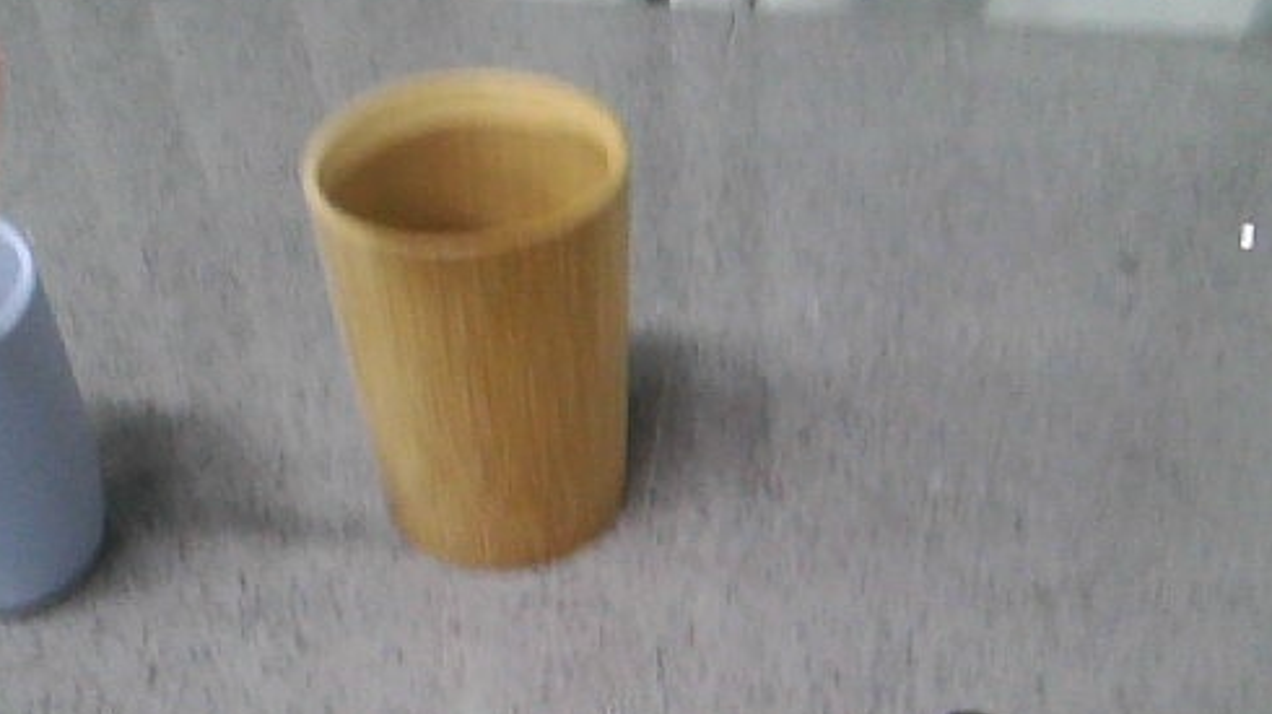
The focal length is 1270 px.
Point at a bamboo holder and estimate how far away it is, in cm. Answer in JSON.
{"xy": [468, 190], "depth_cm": 36.2}
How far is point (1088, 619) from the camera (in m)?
0.381
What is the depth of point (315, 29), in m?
0.617
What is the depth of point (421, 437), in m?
0.345
